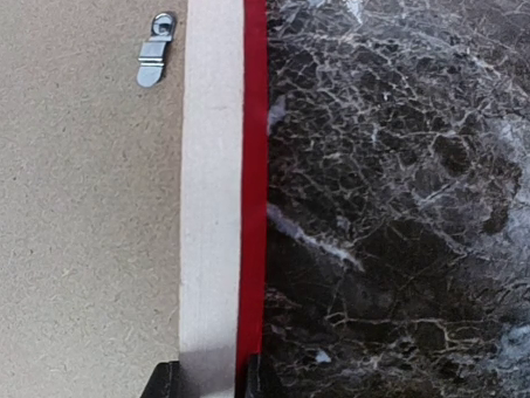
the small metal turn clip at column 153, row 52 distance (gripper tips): 93 millimeters
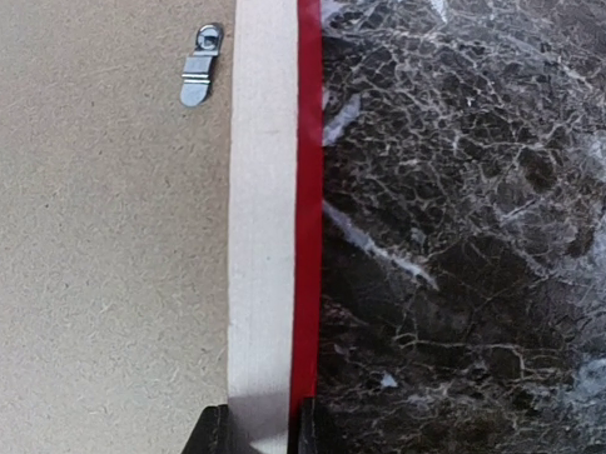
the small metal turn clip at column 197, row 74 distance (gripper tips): 93 millimeters
